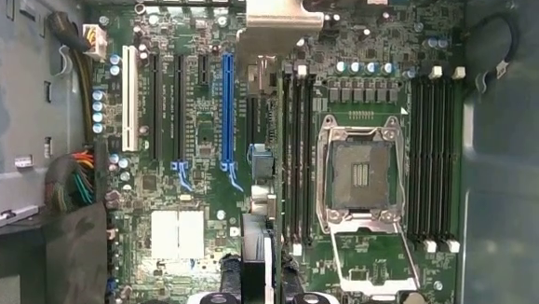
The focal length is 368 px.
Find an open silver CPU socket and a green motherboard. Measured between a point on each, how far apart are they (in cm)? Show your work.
Open silver CPU socket: pixel (358, 172), depth ≈ 31.9 cm
Green motherboard: pixel (195, 239), depth ≈ 31.2 cm
Offset across the image ≈ 15.1 cm
Depth offset = 31.9 - 31.2 = 0.7 cm
Straight-line distance = sqrt(offset across the image^2 + depth offset^2) = sqrt(15.1^2 + 0.7^2) = 15.1 cm
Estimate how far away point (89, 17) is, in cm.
30.6
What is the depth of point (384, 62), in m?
0.32
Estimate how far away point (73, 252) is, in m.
0.23
